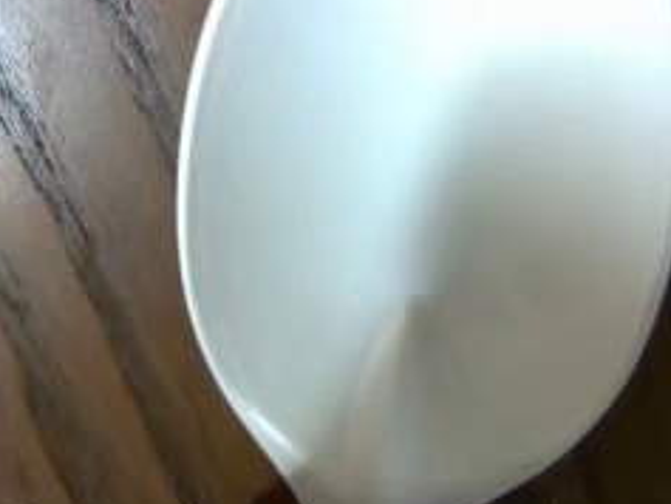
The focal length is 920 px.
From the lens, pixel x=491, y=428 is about 0.085 metres away.
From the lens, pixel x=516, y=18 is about 0.071 metres away.
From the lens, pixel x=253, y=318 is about 0.085 metres away.
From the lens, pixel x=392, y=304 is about 0.082 metres away.
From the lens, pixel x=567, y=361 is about 0.081 metres away.
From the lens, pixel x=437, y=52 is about 0.073 metres away.
